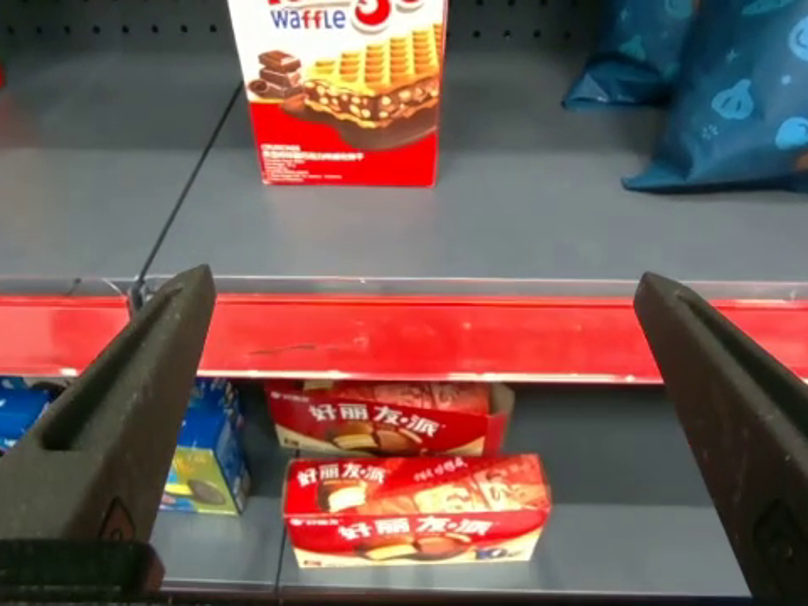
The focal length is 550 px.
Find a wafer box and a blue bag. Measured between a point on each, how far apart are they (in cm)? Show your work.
Wafer box: pixel (342, 58), depth ≈ 26.4 cm
Blue bag: pixel (802, 108), depth ≈ 25.8 cm
Offset across the image ≈ 22.0 cm
Depth offset = 26.4 - 25.8 = 0.6 cm
Straight-line distance = √(offset across the image² + depth offset²) = √(22.0² + 0.6²) = 22.0 cm
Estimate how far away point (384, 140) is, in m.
0.294
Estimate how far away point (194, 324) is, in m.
0.111
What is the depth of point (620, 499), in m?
0.613
